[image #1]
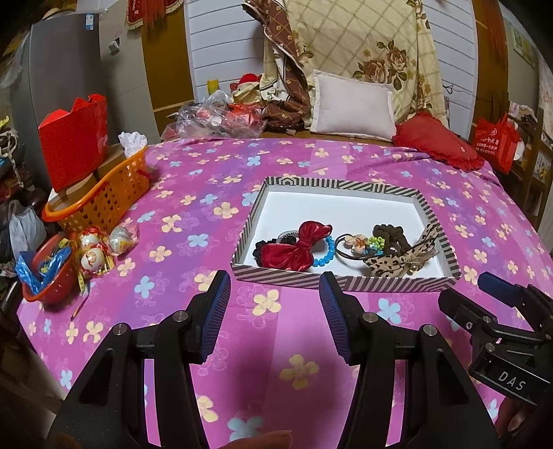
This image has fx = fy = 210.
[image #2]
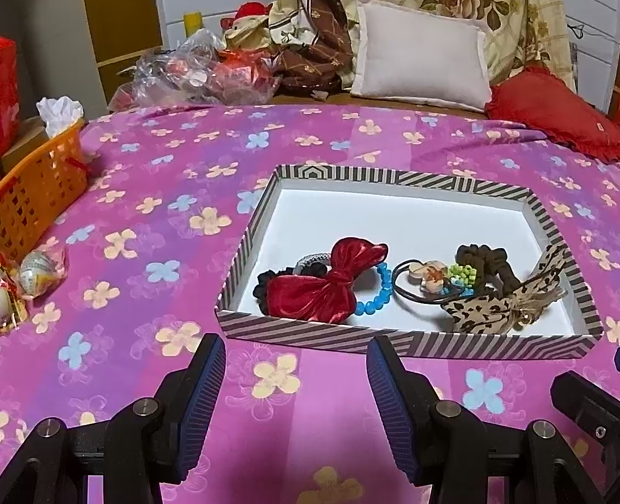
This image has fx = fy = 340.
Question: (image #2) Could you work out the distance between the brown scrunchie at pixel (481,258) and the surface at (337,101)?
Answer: Around 26.6 inches, point to point.

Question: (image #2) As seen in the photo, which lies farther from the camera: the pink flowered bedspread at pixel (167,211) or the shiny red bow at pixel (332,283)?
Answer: The pink flowered bedspread, by depth.

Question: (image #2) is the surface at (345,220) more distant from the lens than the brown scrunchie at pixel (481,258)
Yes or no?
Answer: yes

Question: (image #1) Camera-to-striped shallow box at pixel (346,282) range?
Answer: Maybe 9.5 inches.

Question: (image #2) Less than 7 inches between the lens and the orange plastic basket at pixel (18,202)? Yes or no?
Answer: no

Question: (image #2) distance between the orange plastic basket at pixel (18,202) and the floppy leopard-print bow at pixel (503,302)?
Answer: Around 22.1 inches, point to point.

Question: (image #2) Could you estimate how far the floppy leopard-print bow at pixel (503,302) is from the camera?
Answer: Approximately 9.8 inches.

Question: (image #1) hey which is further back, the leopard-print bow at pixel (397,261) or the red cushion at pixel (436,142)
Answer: The more distant is the red cushion.

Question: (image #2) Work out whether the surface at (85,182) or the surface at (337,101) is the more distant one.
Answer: The surface at (337,101) is more distant.

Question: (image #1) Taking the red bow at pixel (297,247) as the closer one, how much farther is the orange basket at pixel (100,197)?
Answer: Around 2.3 inches, I think.

